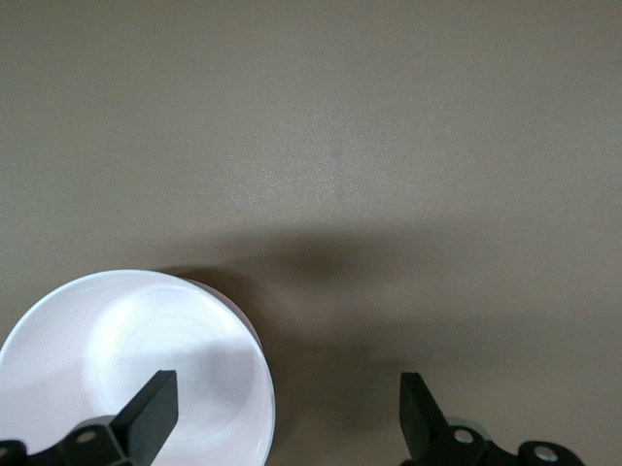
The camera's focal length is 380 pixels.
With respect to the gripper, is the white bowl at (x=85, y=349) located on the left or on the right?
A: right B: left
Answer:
B
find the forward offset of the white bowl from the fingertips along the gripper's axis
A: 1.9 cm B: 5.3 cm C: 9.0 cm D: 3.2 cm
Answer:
D
